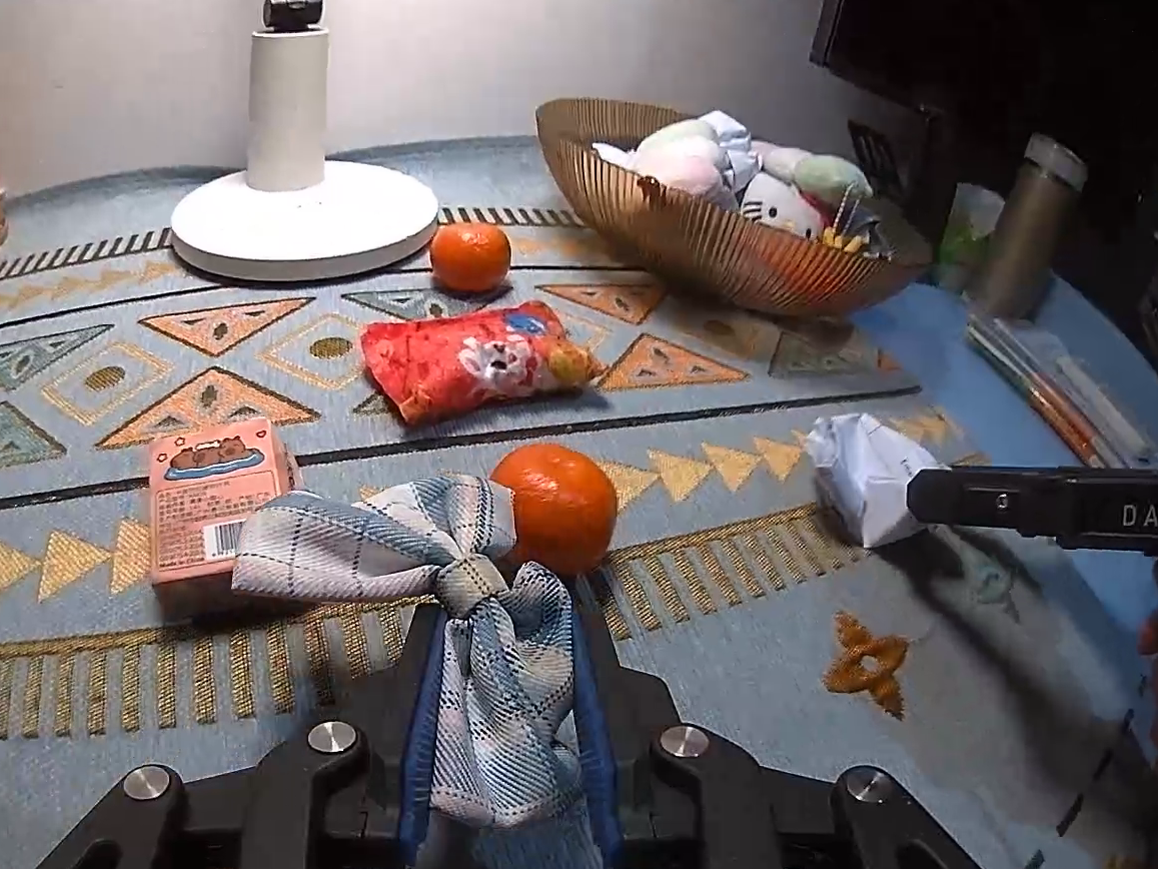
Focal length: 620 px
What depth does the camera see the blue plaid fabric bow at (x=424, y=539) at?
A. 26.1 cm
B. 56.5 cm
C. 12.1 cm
C. 12.1 cm
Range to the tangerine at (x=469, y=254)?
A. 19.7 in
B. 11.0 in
B. 11.0 in
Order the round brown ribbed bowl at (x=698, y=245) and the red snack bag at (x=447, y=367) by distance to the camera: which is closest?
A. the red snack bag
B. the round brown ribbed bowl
A. the red snack bag
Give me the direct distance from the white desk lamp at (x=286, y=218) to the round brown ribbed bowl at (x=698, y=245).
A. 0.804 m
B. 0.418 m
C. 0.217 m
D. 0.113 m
C. 0.217 m
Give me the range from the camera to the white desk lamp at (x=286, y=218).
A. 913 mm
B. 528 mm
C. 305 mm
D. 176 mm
C. 305 mm
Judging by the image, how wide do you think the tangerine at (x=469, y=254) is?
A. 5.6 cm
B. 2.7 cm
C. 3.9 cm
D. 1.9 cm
C. 3.9 cm
